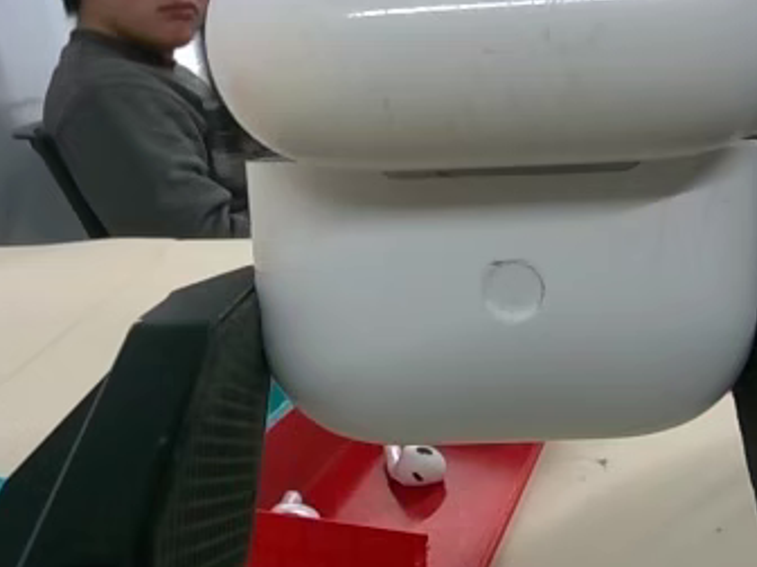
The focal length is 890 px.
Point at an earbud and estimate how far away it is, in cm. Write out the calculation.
Location: (413, 464)
Opposite edges: (386, 465), (444, 465)
Apparent size = 444 - 386 = 58 px
True size ~ 2.1 cm
Depth = focal length * true size / apparent size = 890 * 2.1 / 58 = 32.2 cm
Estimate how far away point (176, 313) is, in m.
0.08
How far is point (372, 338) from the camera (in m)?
0.09
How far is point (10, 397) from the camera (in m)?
0.45
